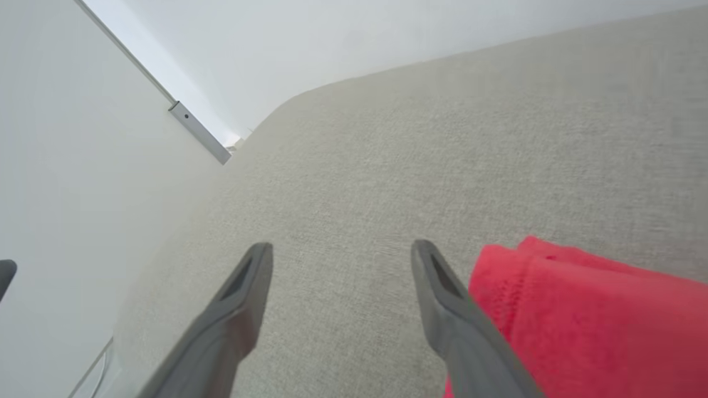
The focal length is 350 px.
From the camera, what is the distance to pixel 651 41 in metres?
0.26

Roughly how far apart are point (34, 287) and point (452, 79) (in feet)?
3.35

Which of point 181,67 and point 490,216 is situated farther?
point 181,67

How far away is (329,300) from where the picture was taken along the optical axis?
247mm

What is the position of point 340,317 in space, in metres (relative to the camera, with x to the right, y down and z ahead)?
(-0.010, 0.082, 0.233)

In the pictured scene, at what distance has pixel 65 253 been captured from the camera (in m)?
0.85

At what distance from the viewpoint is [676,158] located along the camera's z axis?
18.3 cm

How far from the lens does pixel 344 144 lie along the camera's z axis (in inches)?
15.13

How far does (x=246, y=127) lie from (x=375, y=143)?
34.34 inches

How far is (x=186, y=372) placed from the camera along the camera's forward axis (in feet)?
0.20

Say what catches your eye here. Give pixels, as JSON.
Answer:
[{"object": "garment", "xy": [646, 351]}]

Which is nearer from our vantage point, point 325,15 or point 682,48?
point 682,48

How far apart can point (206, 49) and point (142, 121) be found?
310 mm

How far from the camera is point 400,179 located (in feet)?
0.94

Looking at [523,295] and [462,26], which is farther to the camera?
[462,26]

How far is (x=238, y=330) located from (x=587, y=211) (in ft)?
0.62

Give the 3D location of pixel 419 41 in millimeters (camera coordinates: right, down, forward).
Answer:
(109, -262, 617)

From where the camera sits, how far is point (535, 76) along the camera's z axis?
299 mm
